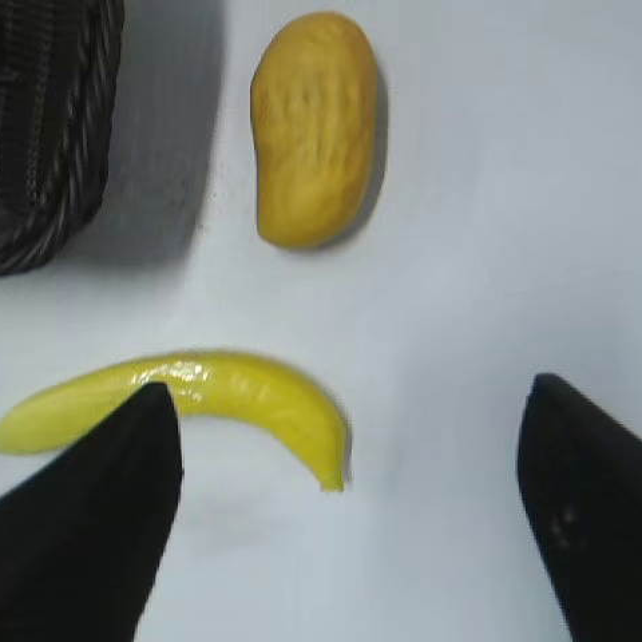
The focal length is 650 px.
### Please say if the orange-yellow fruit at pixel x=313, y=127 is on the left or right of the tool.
left

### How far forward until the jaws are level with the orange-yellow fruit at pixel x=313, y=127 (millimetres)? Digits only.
195

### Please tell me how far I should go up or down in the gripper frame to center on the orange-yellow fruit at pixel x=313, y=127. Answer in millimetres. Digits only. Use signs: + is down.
-21

